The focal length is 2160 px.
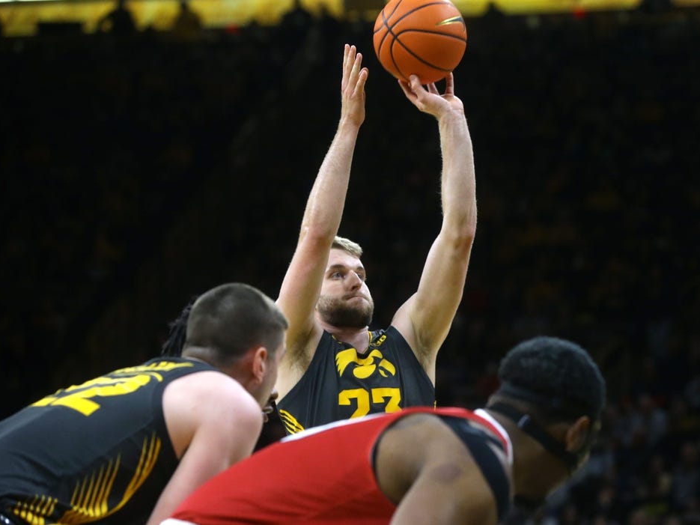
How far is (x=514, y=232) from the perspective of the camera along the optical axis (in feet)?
95.8

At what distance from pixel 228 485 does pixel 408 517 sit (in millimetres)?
838

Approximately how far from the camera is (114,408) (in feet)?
19.8

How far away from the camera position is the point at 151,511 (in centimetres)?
660

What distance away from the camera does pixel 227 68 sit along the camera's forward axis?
3484cm

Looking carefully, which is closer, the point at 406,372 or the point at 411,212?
the point at 406,372

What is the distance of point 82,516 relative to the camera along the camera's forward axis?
5.94 m

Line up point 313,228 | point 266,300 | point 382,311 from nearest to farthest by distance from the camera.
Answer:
point 266,300 → point 313,228 → point 382,311

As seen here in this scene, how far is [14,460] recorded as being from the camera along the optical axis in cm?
580

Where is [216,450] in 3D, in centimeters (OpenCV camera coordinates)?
(-37, 52, 595)

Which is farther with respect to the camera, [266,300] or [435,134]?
[435,134]

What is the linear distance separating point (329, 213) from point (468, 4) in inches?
1030

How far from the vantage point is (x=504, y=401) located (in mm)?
5410

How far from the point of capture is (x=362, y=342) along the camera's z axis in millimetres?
9836

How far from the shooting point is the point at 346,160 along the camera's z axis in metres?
9.56

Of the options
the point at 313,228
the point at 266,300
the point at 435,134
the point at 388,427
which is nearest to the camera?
the point at 388,427

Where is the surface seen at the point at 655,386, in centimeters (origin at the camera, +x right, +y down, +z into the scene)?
(337, 136, 2379)

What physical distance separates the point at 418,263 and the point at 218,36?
29.3ft

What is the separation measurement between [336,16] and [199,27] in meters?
2.68

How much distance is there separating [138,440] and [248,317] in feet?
1.85

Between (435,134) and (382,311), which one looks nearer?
(382,311)

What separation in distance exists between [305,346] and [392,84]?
25267 mm

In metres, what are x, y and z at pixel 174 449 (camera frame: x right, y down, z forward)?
(-0.49, 0.52, 6.06)
